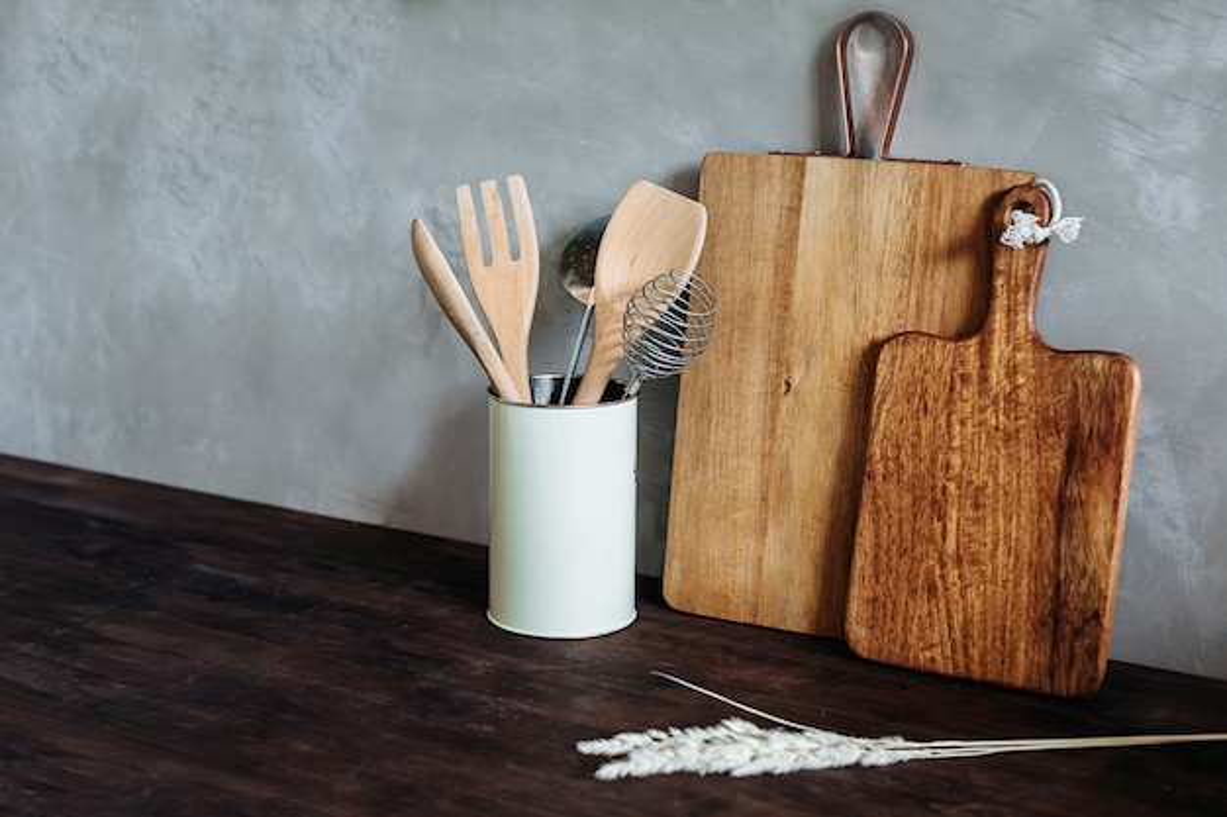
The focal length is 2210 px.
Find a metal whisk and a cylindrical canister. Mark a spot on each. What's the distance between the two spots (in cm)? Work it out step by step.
Metal whisk: pixel (667, 326), depth ≈ 152.4 cm
Cylindrical canister: pixel (563, 514), depth ≈ 148.5 cm
Offset across the image ≈ 14.6 cm
Depth offset = 152.4 − 148.5 = 3.9 cm
Distance = √(offset across the image² + depth offset²) = √(14.6² + 3.9²) = 15.1 cm
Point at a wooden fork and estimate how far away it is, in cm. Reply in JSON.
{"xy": [504, 271], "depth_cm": 152.6}
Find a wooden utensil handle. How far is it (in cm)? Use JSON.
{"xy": [461, 310], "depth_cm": 147.3}
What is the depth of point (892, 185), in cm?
145.4
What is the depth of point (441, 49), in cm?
163.5
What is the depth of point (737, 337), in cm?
150.7
